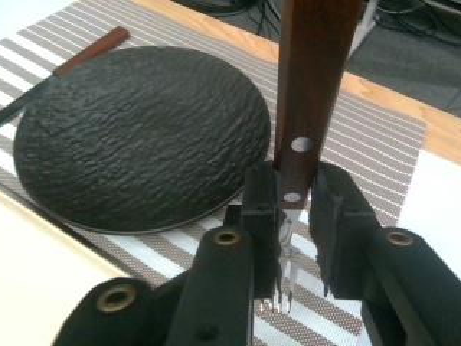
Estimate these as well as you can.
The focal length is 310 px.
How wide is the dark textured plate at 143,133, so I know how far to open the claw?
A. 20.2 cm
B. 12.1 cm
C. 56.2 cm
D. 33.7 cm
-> A. 20.2 cm
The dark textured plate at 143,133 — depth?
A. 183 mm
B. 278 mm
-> B. 278 mm
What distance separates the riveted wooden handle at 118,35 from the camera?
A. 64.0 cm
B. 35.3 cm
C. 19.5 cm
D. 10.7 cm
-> B. 35.3 cm
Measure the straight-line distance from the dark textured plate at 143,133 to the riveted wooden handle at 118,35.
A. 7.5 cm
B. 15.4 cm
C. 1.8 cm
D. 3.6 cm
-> B. 15.4 cm
